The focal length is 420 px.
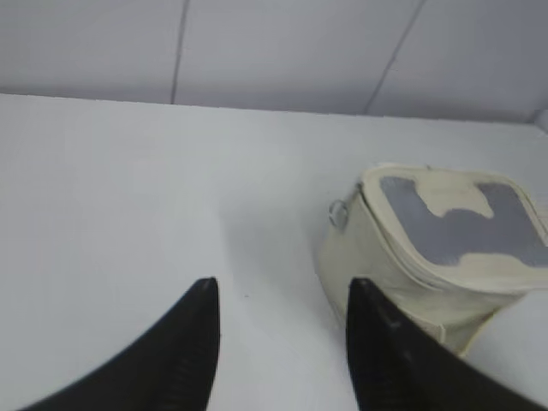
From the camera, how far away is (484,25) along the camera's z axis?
752mm

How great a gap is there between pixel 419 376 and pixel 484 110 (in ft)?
3.179

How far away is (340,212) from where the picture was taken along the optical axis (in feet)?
1.440

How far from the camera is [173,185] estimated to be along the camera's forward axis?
21.88 inches

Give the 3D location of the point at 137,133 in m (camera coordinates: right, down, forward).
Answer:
(-0.200, -0.085, 0.618)

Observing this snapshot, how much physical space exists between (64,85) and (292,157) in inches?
14.23

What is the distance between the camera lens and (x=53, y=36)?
0.588 meters

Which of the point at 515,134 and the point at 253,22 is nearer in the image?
the point at 253,22

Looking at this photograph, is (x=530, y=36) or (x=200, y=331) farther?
(x=530, y=36)

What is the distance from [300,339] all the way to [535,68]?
30.45 inches

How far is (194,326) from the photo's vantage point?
0.090 metres

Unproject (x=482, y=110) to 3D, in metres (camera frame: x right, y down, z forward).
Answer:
(0.449, -0.174, 0.917)

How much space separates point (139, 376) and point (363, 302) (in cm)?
5.3

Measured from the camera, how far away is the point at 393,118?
802 millimetres

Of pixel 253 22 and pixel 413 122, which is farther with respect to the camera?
pixel 413 122

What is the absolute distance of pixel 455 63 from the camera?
2.639 ft

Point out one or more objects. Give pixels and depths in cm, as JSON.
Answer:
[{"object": "bag", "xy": [376, 256], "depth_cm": 37.7}]

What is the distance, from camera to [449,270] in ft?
1.153
